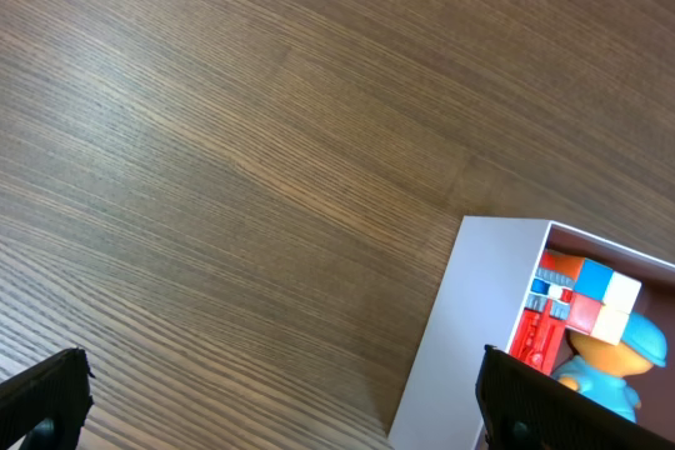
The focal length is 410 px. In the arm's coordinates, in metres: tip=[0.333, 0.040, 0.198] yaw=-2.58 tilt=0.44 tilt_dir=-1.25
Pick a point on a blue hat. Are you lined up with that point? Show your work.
Blue hat: pixel (644, 338)
Going straight down, the gripper lands at: (252, 263)
Gap right in the picture ≈ 0.285 m
Gap up in the picture ≈ -0.050 m
Picture right, in the arm's axes = (cos(yaw), sin(yaw)) = (cos(-2.58), sin(-2.58)) = (-0.846, -0.533)
Picture up, in the arm's axes = (-sin(yaw), cos(yaw)) = (0.533, -0.846)
Move = gap right × picture right + gap up × picture up = 0.285 × (-0.846, -0.533) + (-0.050) × (0.533, -0.846) = (-0.268, -0.110) m
New position = tip + move = (0.333, 0.040) + (-0.268, -0.110) = (0.065, -0.070) m
Length of the move = √((-0.268)² + (-0.110)²) = 0.290 m
Lined up (within 0.02 m)? 0.290 ≥ 0.02, so no
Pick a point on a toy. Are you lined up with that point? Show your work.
Toy: pixel (591, 374)
Going straight down, the gripper lands at: (252, 263)
Gap right in the picture ≈ 0.261 m
Gap up in the picture ≈ -0.084 m
Picture right, in the arm's axes = (cos(yaw), sin(yaw)) = (cos(-2.58), sin(-2.58)) = (-0.846, -0.533)
Picture up, in the arm's axes = (-sin(yaw), cos(yaw)) = (0.533, -0.846)
Move = gap right × picture right + gap up × picture up = 0.261 × (-0.846, -0.533) + (-0.084) × (0.533, -0.846) = (-0.266, -0.068) m
New position = tip + move = (0.333, 0.040) + (-0.266, -0.068) = (0.067, -0.028) m
Length of the move = √((-0.266)² + (-0.068)²) = 0.275 m
Lined up (within 0.02 m)? 0.275 ≥ 0.02, so no
